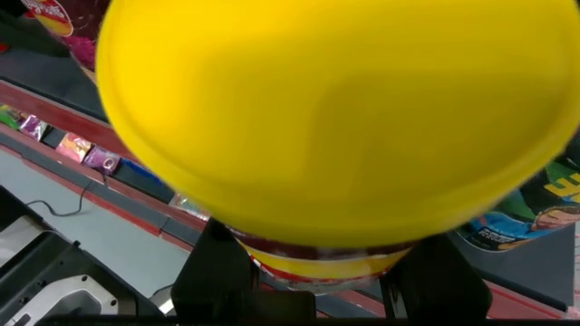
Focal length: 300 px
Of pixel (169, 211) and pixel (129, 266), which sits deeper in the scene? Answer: pixel (129, 266)
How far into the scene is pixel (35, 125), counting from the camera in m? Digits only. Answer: 0.947
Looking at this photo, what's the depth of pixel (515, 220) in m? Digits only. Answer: 0.212
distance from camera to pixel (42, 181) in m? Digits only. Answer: 1.422
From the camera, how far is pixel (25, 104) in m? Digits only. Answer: 0.451
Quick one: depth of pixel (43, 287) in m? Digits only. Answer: 0.428
